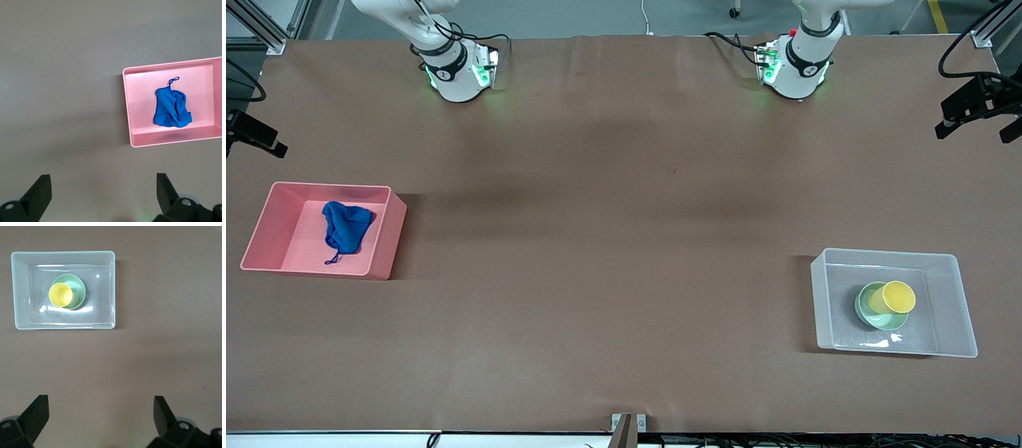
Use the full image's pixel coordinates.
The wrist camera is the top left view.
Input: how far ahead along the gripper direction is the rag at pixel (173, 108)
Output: 40.2 cm.
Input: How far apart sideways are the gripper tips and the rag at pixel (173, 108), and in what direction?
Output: Right 19.5 cm.
